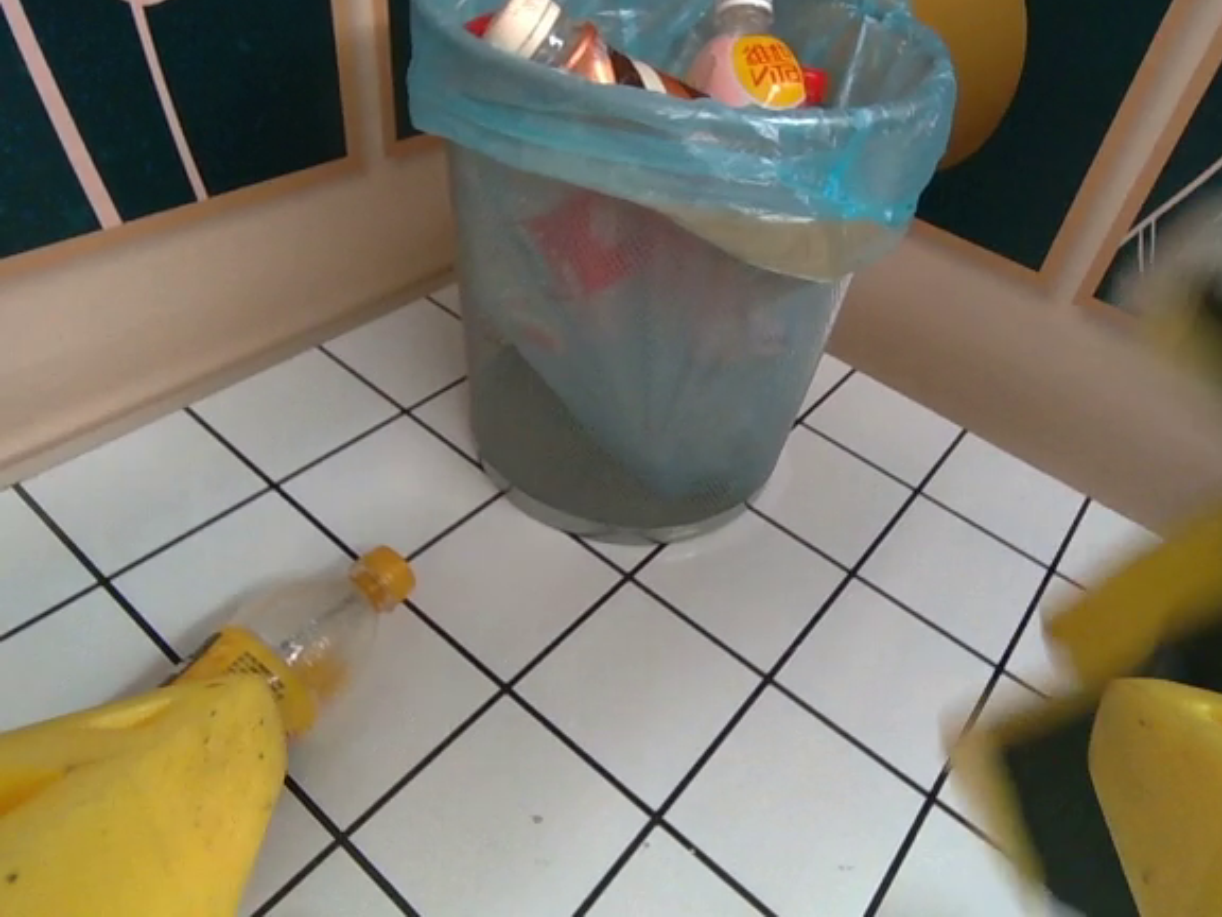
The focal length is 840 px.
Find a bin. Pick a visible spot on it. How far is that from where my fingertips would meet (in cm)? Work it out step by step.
Where the fingertips would meet: pixel (687, 718), depth ~ 9.4 cm
Bin: pixel (662, 249), depth ~ 35.7 cm
Ahead = object depth - fingertip depth = 35.7 - 9.4 = 26.3 cm
Right of the fingertips ~ -0.6 cm
Down from the fingertips ~ -10.3 cm
Distance = sqrt(ahead**2 + right**2 + down**2) = sqrt(26.3**2 + (-0.6)**2 + (-10.3)**2) = 28.3 cm
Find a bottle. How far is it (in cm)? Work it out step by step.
Pixel: (304, 635)
Edges: (260, 597), (351, 676)
Apparent size = sqrt((351 - 260)**2 + (676 - 597)**2) = 121 px
True size ~ 5.7 cm
Distance from the camera = focal length * true size / apparent size = 840 * 5.7 / 121 = 39.6 cm
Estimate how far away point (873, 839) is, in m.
0.402
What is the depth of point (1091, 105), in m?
0.565
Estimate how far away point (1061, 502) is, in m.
0.607
